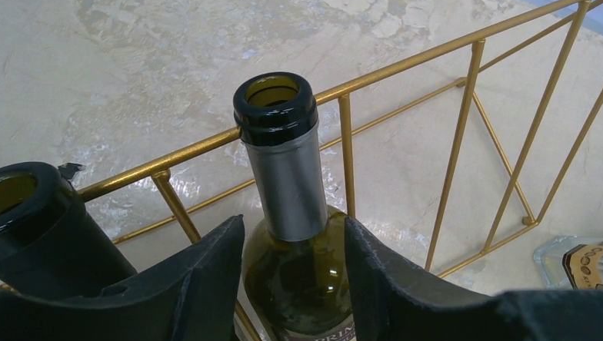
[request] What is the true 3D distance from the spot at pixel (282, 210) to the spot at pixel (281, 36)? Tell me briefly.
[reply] About 28.7cm, straight-line.
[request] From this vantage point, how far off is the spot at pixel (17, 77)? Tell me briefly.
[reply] About 30.7cm from the camera.
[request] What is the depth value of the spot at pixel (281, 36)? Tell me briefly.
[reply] About 36.6cm.
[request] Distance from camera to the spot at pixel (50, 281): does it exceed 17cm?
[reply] No
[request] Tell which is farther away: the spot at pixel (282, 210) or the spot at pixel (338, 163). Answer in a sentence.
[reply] It's the spot at pixel (338, 163).
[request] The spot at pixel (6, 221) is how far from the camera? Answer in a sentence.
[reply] Its depth is about 8.4cm.
